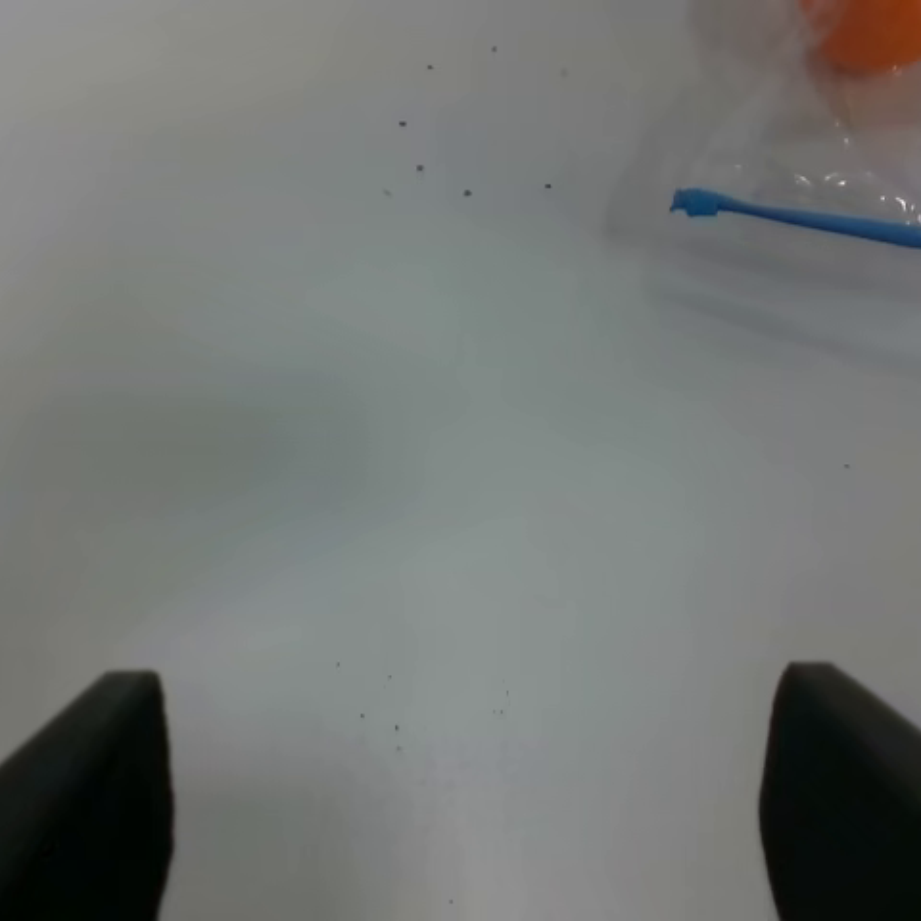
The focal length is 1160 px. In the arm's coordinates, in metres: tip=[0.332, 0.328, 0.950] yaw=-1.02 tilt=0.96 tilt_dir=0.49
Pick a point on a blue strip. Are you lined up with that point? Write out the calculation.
Blue strip: pixel (701, 202)
Spot straight below the gripper: below the image
Error right in the image ≈ 0.132 m
Error up in the image ≈ 0.314 m
Image right, in the arm's axes = (cos(yaw), sin(yaw)) = (cos(-1.02), sin(-1.02)) = (0.523, -0.852)
Image up, in the arm's axes = (-sin(yaw), cos(yaw)) = (0.852, 0.523)
Move = error right × image right + error up × image up = 0.132 × (0.523, -0.852) + 0.314 × (0.852, 0.523) = (0.337, 0.052) m
Goal = tip + move = (0.332, 0.328) + (0.337, 0.052) = (0.669, 0.380) m
Length of the move = √(0.337² + 0.052²) = 0.341 m
Lined up (within 0.02 m)? 0.341 ≥ 0.02, so no
